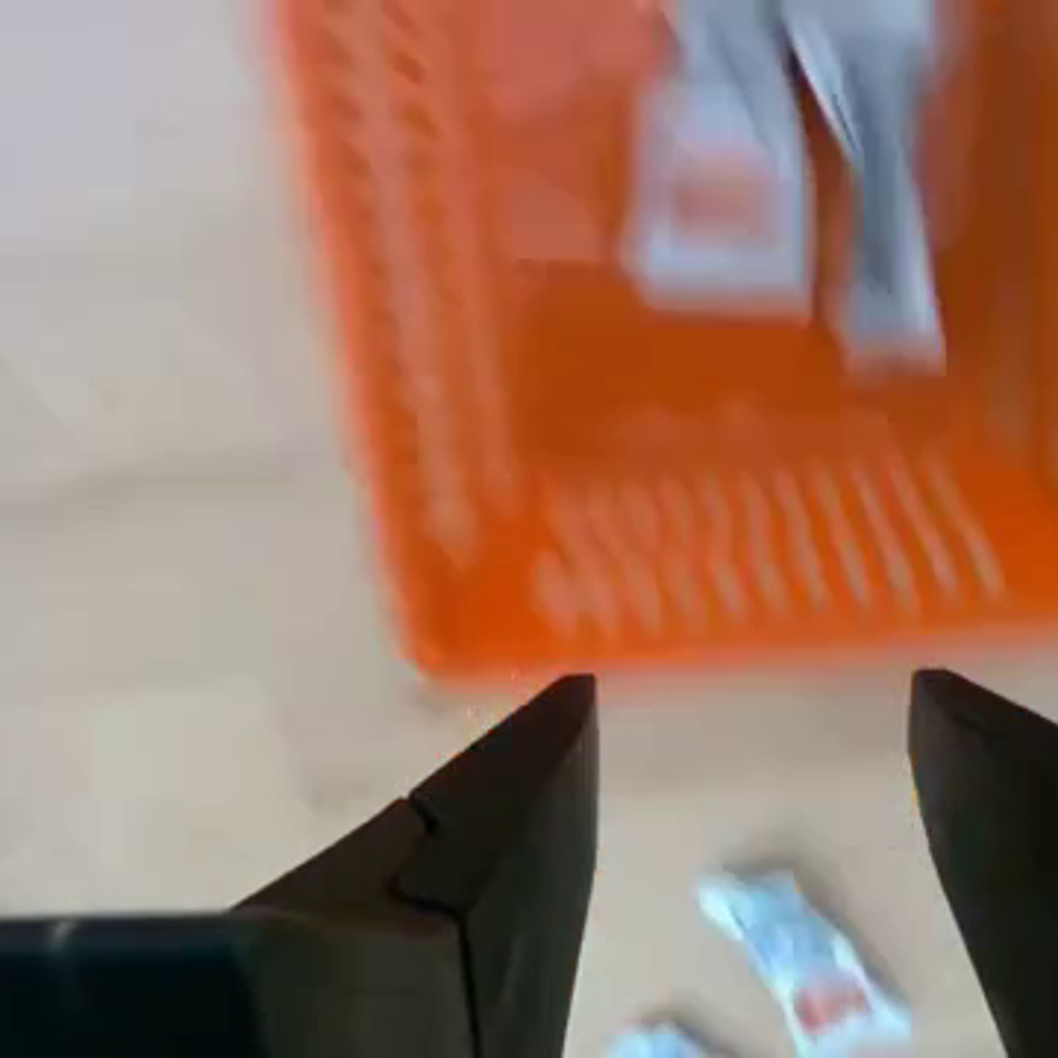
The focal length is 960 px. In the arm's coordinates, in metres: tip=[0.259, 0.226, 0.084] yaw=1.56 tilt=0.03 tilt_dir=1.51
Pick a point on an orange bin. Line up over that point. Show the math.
Orange bin: at (739, 351)
Where the gripper would land: (713, 543)
Offset right in the image ≈ 0.007 m
Offset up in the image ≈ 0.027 m
Image right, in the arm's axes = (cos(yaw), sin(yaw)) = (cos(1.56), sin(1.56)) = (0.011, 1.000)
Image up, in the arm's axes = (-sin(yaw), cos(yaw)) = (-1.000, 0.011)
Move = offset right · image right + offset up · image up = 0.007 · (0.011, 1.000) + 0.027 · (-1.000, 0.011) = (-0.027, 0.007) m
Target = tip + move = (0.259, 0.226) + (-0.027, 0.007) = (0.232, 0.233) m
Length of the move = √((-0.027)² + 0.007²) = 0.028 m
Already lined up (within 0.02 m)? 0.028 ≥ 0.02, so no
